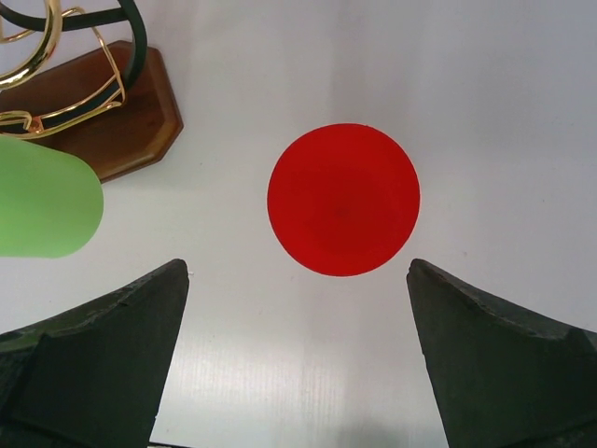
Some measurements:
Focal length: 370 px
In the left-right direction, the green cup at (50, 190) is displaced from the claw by 16 centimetres to the left.
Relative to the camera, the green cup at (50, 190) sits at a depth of 23 centimetres.
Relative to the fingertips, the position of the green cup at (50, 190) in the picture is higher.
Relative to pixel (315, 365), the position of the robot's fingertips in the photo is higher.
